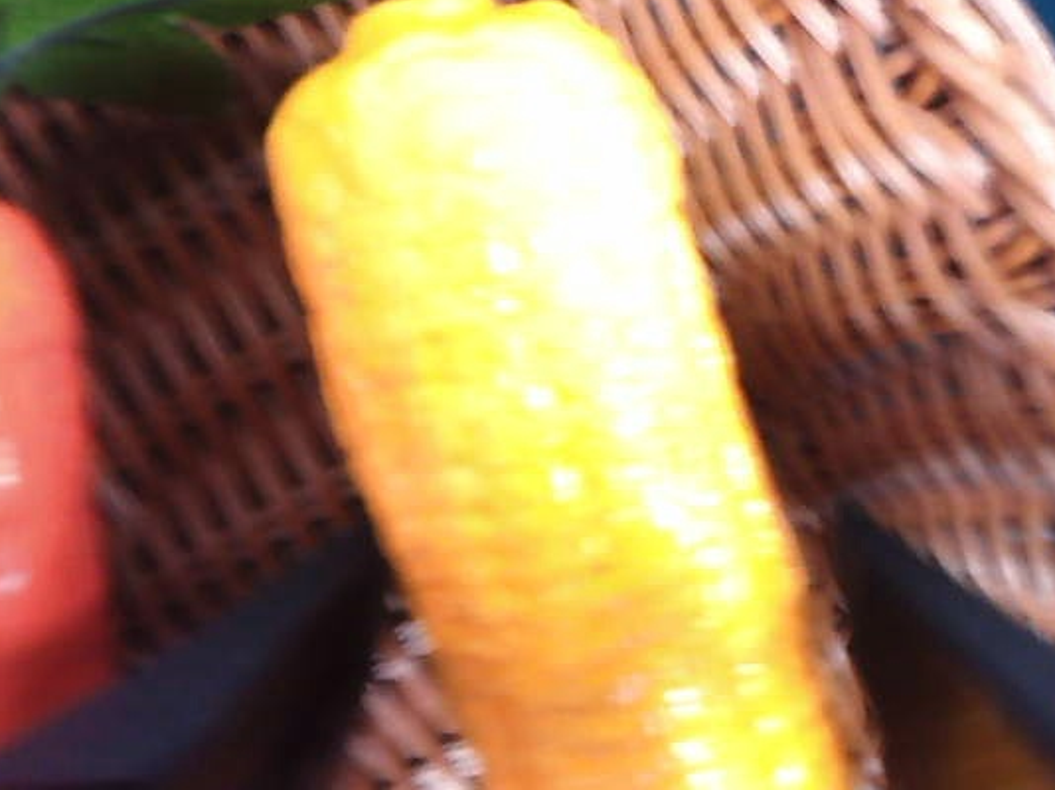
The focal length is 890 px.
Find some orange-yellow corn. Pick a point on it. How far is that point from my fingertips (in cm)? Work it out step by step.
Where the fingertips would meet: pixel (622, 532), depth ≈ 12.3 cm
Orange-yellow corn: pixel (544, 437), depth ≈ 9.0 cm
Ahead = object depth - fingertip depth = 9.0 - 12.3 = -3.3 cm
Right of the fingertips ≈ -0.8 cm
Down from the fingertips ≈ -1.8 cm
Straight-line distance = √(ahead² + right² + down²) = √((-3.3)² + (-0.8)² + (-1.8)²) = 3.8 cm
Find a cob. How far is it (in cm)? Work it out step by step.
Location: (611, 534)
Opposite edges: (351, 474), (733, 359)
Apparent size = √((733 - 351)² + (474 - 359)²) = 399 px
Real size ≈ 4.5 cm
Distance from the camera = focal length × real size / apparent size = 890 × 4.5 / 399 = 10.0 cm
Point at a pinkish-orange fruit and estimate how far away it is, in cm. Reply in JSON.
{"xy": [18, 474], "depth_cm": 9.4}
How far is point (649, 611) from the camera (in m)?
0.09
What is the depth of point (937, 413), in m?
0.12
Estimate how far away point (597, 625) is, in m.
0.09
